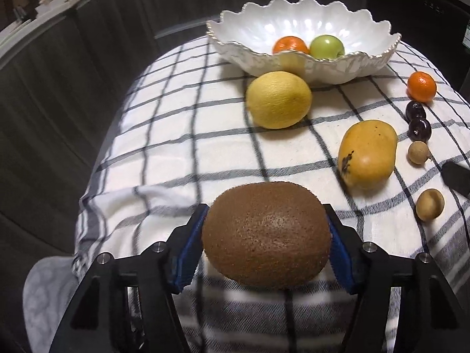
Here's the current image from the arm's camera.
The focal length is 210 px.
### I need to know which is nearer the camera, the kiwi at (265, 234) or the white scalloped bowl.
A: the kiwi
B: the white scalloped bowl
A

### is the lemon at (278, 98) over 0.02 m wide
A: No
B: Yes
B

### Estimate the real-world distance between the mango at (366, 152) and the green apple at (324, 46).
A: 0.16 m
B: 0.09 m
A

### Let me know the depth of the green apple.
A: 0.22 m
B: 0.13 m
A

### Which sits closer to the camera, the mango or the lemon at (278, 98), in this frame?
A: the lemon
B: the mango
B

